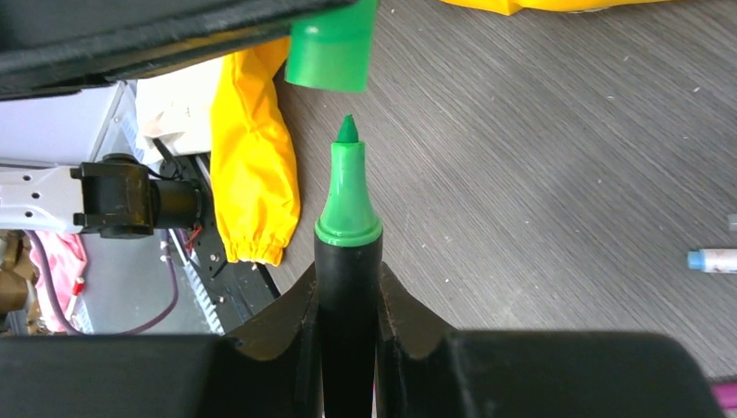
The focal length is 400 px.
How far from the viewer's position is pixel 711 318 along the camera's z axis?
233 mm

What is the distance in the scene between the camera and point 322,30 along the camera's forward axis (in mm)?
71

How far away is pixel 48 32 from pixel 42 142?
77.4cm

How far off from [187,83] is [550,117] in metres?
0.429

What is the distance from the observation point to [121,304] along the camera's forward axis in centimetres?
66.0

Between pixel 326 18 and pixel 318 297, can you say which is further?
pixel 318 297

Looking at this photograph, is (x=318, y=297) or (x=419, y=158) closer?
(x=318, y=297)

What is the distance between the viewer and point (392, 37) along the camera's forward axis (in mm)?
361

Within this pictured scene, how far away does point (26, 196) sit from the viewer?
0.364m

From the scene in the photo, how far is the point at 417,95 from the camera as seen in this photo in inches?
13.61

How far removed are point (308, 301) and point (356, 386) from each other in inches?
1.17

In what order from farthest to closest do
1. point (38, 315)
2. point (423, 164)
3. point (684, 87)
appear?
point (38, 315)
point (423, 164)
point (684, 87)

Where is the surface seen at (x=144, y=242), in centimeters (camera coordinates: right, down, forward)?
(-35.1, 5.2, 61.4)

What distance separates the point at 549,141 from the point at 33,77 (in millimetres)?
286

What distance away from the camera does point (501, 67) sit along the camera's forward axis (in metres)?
0.305

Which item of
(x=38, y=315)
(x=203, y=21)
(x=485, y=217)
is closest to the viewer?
(x=203, y=21)

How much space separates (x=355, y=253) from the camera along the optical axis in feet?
0.313

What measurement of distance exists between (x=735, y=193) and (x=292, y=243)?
355 mm

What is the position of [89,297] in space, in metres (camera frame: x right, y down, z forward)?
(-0.537, 0.169, 0.743)

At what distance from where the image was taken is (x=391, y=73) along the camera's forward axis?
0.361 m

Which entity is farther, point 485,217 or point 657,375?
point 485,217

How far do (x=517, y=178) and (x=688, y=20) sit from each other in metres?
0.131

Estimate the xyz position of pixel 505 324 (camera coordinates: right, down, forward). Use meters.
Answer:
(0.102, 0.087, 0.300)
